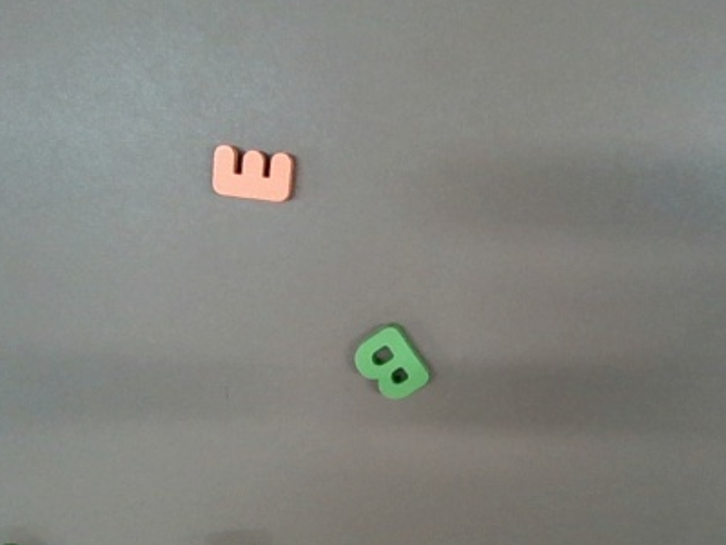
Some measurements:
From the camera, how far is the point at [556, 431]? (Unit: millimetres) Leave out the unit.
330

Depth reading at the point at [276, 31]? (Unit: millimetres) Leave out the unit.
313

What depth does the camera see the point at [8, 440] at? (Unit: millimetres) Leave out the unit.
349

